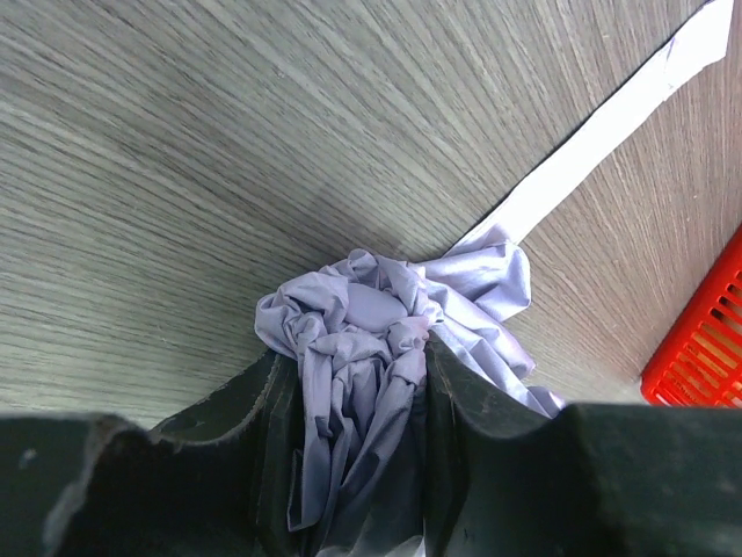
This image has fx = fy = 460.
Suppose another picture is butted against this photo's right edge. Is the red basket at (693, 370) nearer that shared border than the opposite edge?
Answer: yes
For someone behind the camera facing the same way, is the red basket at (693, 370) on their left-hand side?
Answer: no
